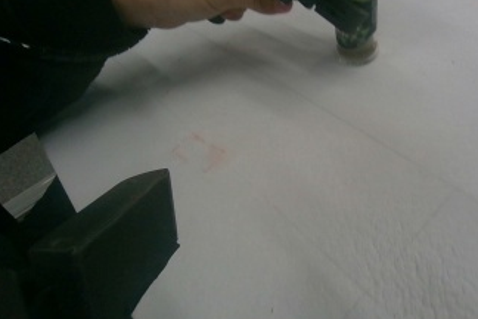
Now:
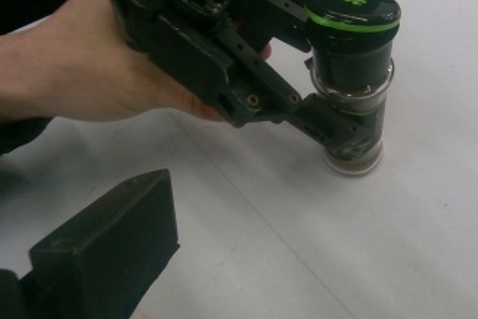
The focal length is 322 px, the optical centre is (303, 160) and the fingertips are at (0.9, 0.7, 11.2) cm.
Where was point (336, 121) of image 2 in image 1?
[346, 3]
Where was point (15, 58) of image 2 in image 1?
out of view
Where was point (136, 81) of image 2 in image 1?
out of view
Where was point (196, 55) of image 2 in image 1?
out of view
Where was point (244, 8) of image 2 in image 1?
out of view
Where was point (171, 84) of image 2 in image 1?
out of view
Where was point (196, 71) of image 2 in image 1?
out of view
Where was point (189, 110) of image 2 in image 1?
[252, 3]
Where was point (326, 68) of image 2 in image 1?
out of view
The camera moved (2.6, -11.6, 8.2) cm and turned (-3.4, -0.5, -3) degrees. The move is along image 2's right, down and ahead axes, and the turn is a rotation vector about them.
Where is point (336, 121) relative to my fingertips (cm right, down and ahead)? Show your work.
Match in image 1: (346, 3)
Lens distortion: small
Corrected for the turn = (346, 3) rotated by (3.4, 0.5, 3) degrees = (359, -19)
Disparity in y = -19 − 121 = -140 px
Pixels from centre = -19 − 160 = -179 px
Depth = (focal length × move down − pixels from centre × move ahead) / disparity = (322 × (-11.6) − (-179) × 8.2) / (-140) = (-3735.2 − (-1467.8)) / (-140) = -2267.4 / (-140) = 16.2 cm
Right of the camera = (x − centre x) × depth / focal length = (336 − 303) × 16.2 / 322 = 1.7 cm
Down from the camera = (y − centre y) × depth / focal length = (121 − 160) × 16.2 / 322 = -2.0 cm
From the fingertips = (right, down, depth) − fingertips = (1.7, -2.0, 16.2) − (0.9, 0.7, 11.2) = (0.8, -2.7, 5.0) cm
Would closing now pinch that exact spot? no
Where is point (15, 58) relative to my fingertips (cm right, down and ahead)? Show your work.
Match in image 1: out of view, so can't triangulate
Depth ≈ 15.3 cm
Right of the camera = (x − centre x) × depth / focal length = (15 − 303) × 15.3 / 322 = -13.7 cm
Down from the camera = (y − centre y) × depth / focal length = (58 − 160) × 15.3 / 322 = -4.8 cm
From the fingertips = (right, down, depth) − fingertips = (-13.7, -4.8, 15.3) − (0.9, 0.7, 11.2) = (-14.6, -5.5, 4.1) cm
Would closing now pinch that exact spot? no
